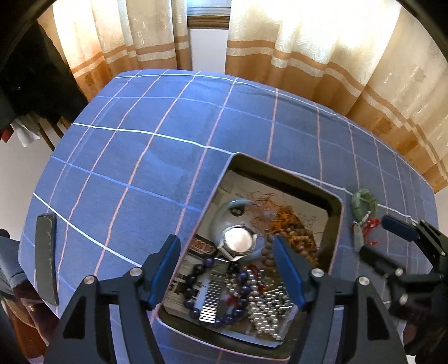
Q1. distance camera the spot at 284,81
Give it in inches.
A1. roughly 21.2 inches

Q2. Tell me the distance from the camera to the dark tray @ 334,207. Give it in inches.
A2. roughly 7.4 inches

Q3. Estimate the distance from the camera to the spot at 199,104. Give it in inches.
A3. roughly 10.9 inches

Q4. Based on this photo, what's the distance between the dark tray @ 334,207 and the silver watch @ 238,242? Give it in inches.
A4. roughly 5.1 inches

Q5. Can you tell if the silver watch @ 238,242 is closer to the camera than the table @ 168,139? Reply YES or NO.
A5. YES

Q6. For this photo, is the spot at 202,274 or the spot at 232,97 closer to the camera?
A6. the spot at 202,274

